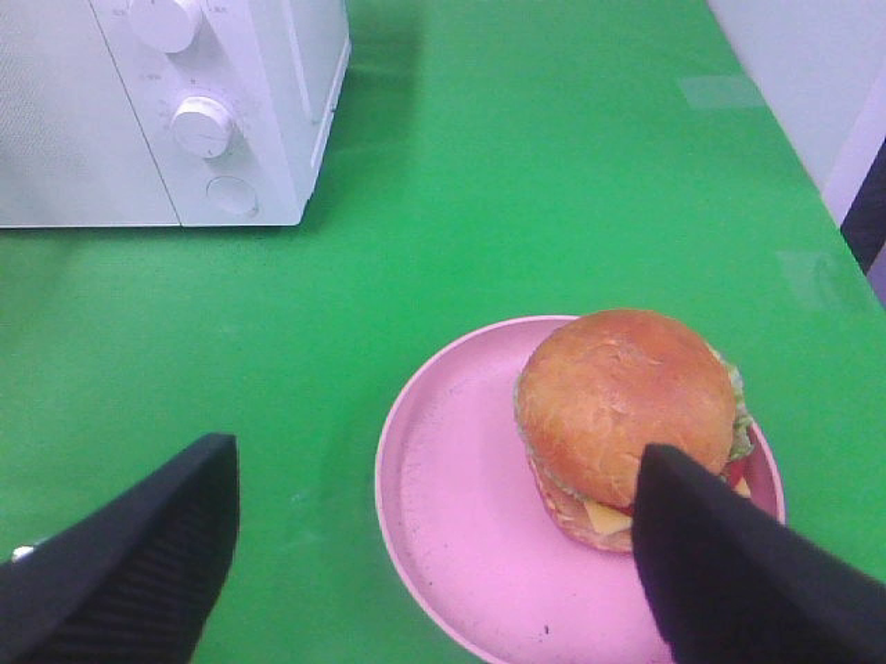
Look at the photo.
**Question:** Can you confirm the burger seen at (630, 422) lies to the right of the end effector? Return a boolean.
**Answer:** true

**Question:** fingertips—the pink plate seen at (443, 513) distance? [inches] Digits only.
**Answer:** 10.3

**Question:** how far is the burger seen at (630, 422) in front of gripper along the direction its pointing
[inches] Digits only.
**Answer:** 6.3

